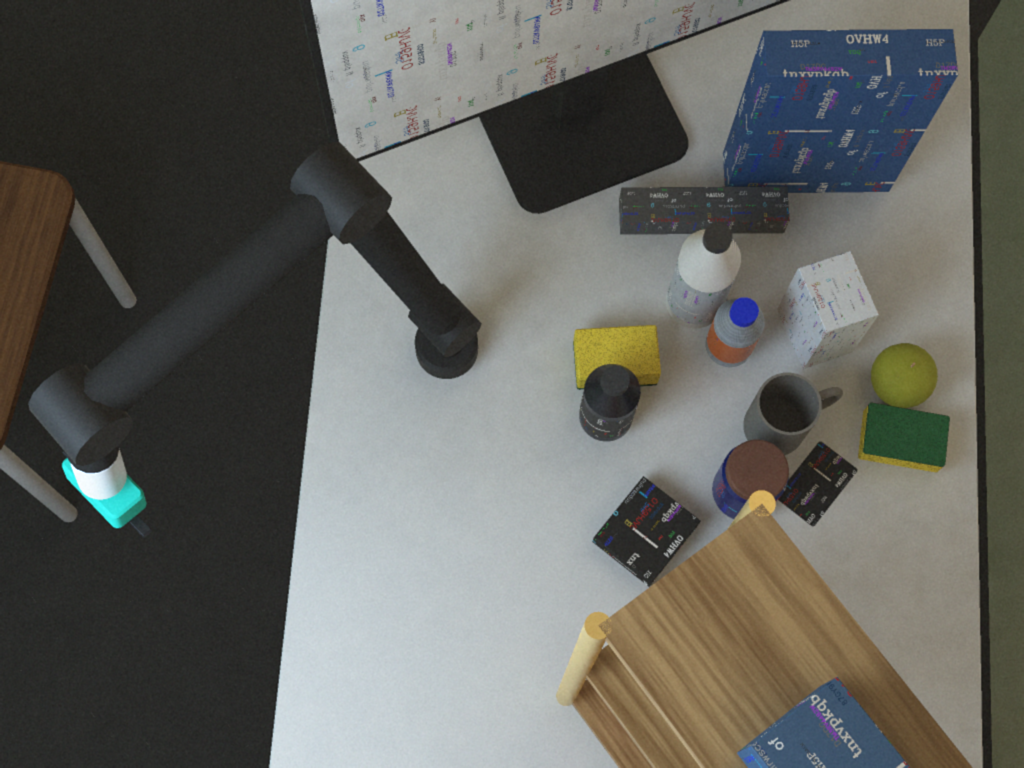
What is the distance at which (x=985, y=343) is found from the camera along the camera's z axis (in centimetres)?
270.7

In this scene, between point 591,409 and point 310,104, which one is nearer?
point 591,409

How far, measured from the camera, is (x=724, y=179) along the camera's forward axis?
188.6cm

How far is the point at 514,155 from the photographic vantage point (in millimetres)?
1882

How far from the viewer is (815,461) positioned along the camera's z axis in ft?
5.86

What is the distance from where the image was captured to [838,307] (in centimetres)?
170.2

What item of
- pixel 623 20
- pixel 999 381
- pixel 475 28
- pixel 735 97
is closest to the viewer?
pixel 475 28

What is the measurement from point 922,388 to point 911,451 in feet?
0.23

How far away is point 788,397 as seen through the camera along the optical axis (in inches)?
70.44

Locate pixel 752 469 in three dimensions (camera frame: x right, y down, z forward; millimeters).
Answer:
(255, 91, 1678)

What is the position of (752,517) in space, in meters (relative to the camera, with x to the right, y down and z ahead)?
(0.189, 0.105, 1.244)

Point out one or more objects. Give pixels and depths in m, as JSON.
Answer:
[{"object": "sponge", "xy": [619, 351], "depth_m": 1.779}]

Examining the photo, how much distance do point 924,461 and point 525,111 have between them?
2.036 ft

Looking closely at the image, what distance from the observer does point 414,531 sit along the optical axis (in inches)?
69.15

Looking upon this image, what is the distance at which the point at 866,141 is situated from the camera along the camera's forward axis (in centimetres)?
175.3

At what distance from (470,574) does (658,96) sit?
0.62m

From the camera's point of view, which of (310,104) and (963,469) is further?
(310,104)

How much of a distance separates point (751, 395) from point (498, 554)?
342 millimetres
